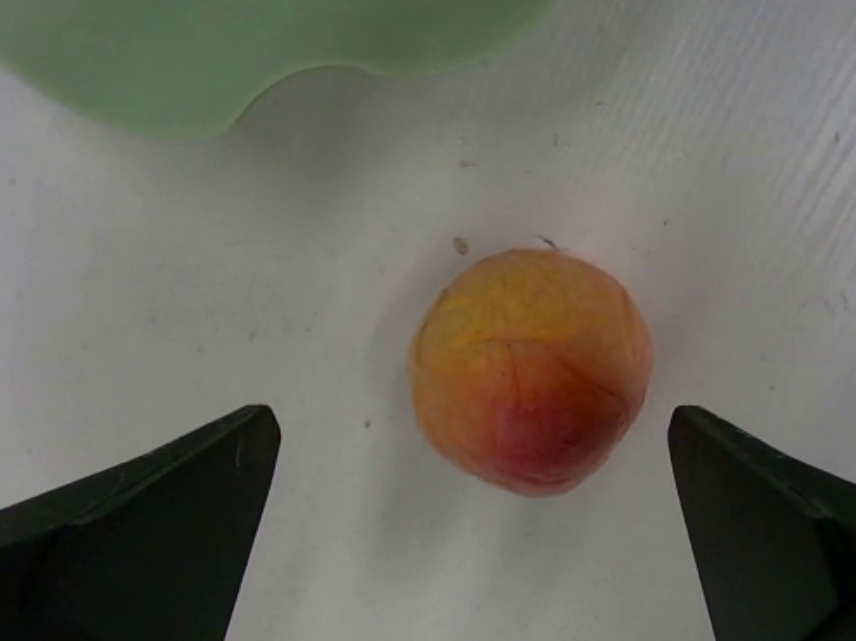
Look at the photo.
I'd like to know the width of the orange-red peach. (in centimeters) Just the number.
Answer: 5.8
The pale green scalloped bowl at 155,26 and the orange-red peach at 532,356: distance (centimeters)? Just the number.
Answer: 11.5
